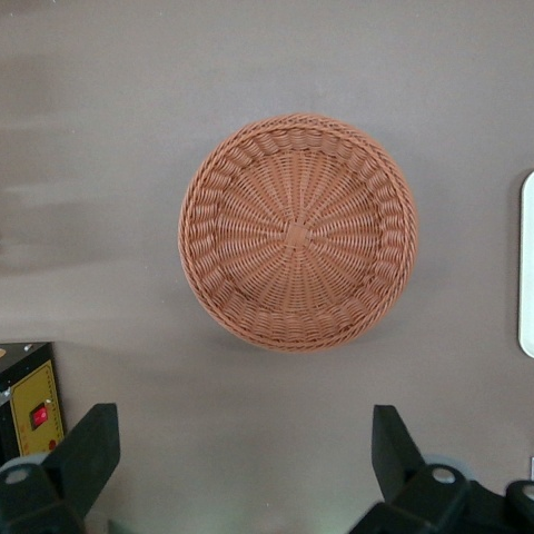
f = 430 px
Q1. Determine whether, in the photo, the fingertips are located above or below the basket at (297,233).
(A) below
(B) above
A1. (A) below

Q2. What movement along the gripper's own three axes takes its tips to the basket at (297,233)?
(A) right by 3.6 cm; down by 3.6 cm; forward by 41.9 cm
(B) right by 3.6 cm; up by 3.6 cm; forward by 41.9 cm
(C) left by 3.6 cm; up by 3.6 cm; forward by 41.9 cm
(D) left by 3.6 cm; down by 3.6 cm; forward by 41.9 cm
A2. (B) right by 3.6 cm; up by 3.6 cm; forward by 41.9 cm

